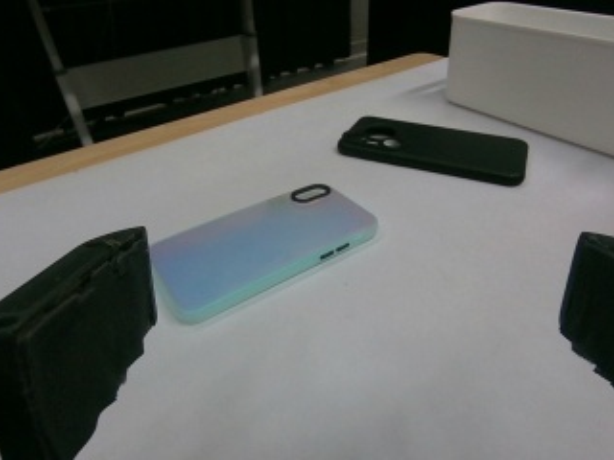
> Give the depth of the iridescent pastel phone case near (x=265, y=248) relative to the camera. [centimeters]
27.1
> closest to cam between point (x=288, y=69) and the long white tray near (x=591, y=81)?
long white tray near (x=591, y=81)
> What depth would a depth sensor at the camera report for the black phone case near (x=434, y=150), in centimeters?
36.9
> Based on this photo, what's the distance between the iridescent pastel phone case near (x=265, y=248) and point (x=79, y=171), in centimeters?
22.0
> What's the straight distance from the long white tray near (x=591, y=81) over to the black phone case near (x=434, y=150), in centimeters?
14.6
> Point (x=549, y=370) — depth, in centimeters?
20.1
